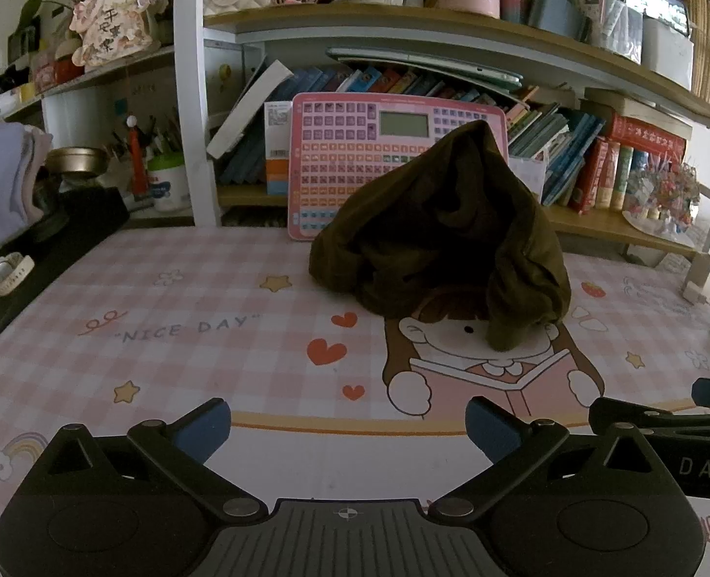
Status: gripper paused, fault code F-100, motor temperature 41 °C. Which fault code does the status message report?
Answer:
The status message reports fault code F-100.
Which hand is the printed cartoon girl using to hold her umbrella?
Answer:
The printed cartoon girl is not holding an umbrella; she is holding an open book.
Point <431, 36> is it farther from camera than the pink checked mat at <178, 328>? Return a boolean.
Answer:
True
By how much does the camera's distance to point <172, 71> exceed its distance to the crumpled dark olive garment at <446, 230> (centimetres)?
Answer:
32.4 cm.
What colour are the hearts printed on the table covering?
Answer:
Red
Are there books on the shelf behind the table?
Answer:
Yes, there are.
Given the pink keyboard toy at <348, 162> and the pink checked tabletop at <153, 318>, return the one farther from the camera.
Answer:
The pink keyboard toy.
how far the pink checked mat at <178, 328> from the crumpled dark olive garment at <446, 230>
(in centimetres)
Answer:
27.2 cm.
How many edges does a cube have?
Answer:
A cube has twelve edges.
